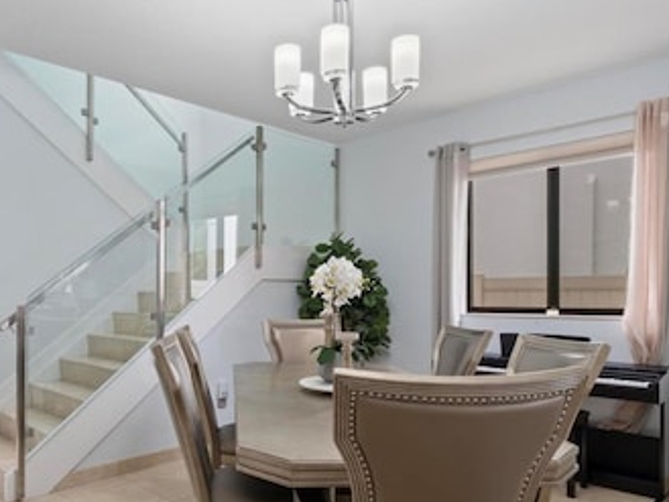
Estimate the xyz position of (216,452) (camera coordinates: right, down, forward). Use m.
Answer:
(-0.50, 0.84, 2.21)

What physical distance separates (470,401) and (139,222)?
10.0ft

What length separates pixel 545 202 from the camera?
447cm

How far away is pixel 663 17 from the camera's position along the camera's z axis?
339cm

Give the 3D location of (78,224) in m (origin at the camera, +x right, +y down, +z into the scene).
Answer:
(-2.10, -0.22, 4.25)

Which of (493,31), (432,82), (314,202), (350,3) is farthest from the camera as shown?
(314,202)

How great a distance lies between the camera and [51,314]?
3224 mm

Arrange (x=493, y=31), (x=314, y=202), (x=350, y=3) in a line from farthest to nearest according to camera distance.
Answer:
(x=314, y=202) > (x=493, y=31) > (x=350, y=3)

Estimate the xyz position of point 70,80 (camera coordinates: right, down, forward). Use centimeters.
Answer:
(-214, -138, 429)

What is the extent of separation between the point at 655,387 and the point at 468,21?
2255 mm

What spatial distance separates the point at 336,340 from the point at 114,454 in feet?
5.82

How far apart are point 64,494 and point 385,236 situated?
333 cm

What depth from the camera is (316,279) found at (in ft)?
8.93

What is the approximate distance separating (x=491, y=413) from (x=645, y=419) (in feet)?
10.4

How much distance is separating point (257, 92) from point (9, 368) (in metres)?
2.73

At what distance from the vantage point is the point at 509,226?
4657mm

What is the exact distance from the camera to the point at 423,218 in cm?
487

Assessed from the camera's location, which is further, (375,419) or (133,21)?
(133,21)

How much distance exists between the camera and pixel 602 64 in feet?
13.0

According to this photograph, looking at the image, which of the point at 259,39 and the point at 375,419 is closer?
the point at 375,419

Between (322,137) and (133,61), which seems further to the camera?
(322,137)

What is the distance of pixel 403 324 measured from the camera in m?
4.90

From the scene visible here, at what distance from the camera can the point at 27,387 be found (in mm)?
2967
